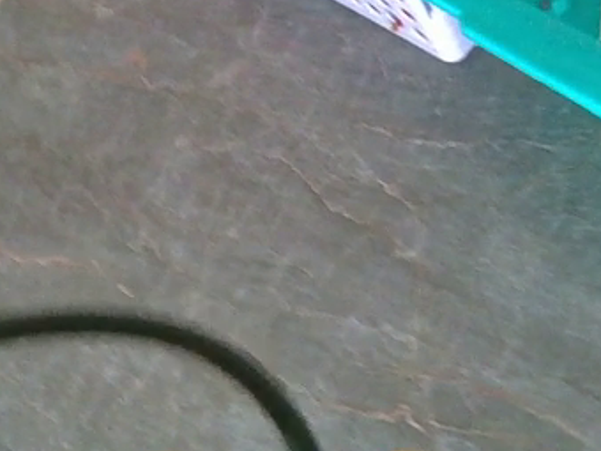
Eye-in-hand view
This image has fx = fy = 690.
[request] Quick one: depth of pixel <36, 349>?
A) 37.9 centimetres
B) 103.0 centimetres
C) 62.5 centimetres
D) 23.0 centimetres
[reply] A
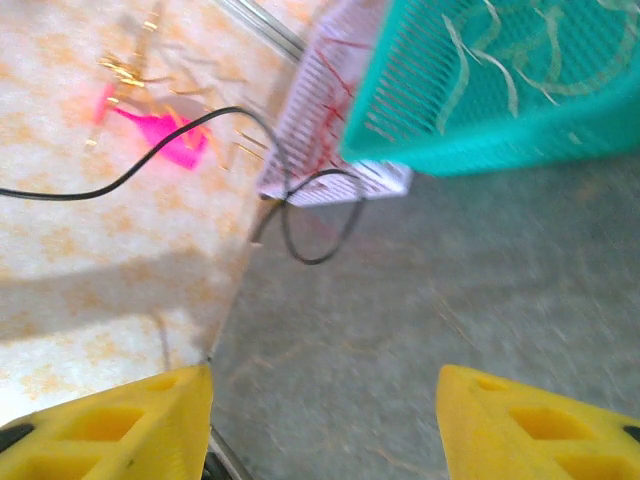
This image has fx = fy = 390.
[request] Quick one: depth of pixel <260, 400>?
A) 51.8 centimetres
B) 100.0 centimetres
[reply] A
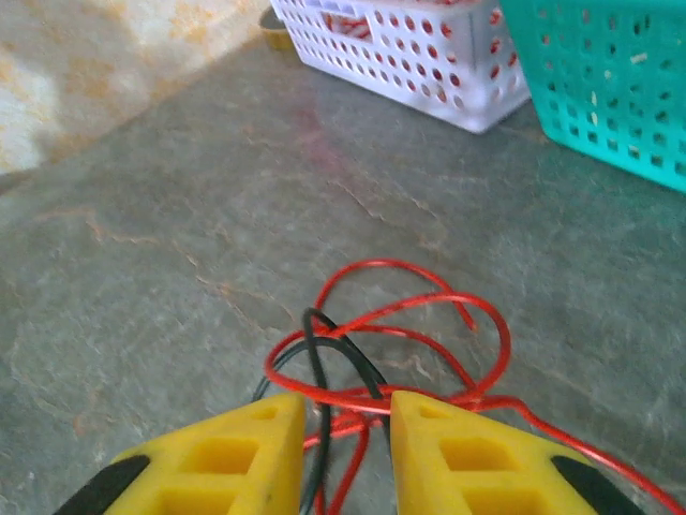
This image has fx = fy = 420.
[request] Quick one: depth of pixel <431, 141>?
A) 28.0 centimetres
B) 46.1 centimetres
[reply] A
